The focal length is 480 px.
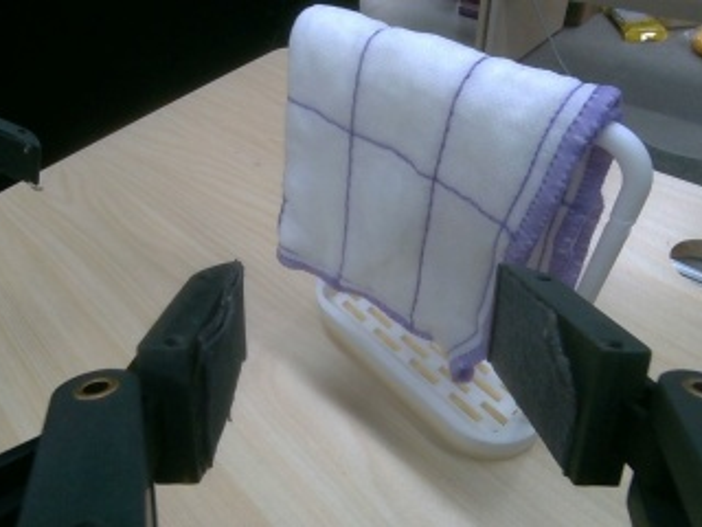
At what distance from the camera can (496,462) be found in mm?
267

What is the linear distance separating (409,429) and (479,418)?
0.142 ft

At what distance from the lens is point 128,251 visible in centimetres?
39.8

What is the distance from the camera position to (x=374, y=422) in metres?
0.286

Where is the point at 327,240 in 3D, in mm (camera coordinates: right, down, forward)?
(-12, -12, 241)

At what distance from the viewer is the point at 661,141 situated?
146.6 cm

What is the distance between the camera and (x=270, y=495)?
0.262 metres

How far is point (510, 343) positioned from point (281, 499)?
210mm

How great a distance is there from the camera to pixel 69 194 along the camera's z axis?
457mm

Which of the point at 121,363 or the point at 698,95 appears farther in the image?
the point at 698,95

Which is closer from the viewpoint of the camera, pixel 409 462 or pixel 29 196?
pixel 409 462

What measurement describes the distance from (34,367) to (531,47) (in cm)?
197.6

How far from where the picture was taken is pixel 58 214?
437 mm

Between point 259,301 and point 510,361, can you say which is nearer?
point 510,361

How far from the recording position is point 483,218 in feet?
0.566

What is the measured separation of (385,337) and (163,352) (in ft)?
0.830

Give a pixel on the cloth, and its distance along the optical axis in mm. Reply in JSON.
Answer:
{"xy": [420, 187], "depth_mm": 188}

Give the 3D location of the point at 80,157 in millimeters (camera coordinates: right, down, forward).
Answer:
(-294, -115, 498)
